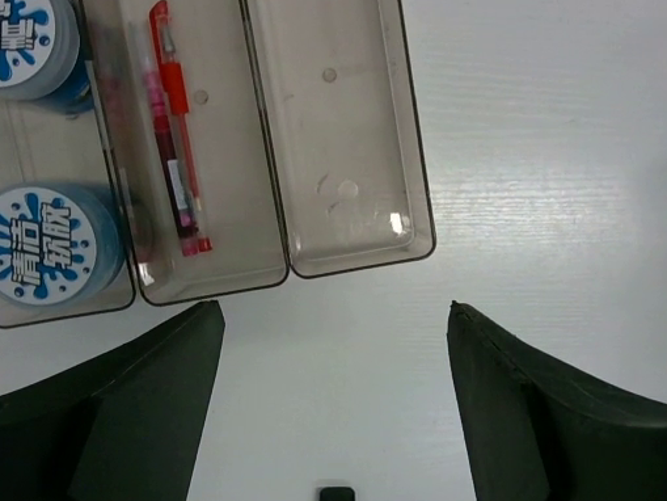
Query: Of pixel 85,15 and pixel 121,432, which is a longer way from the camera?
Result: pixel 85,15
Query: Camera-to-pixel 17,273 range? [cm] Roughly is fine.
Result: 26
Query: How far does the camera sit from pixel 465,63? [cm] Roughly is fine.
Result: 32
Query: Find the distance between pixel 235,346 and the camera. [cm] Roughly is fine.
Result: 33
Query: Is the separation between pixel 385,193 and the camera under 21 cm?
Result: No.
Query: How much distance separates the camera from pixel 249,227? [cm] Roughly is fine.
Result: 33
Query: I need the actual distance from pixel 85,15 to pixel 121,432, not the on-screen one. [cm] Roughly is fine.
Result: 24
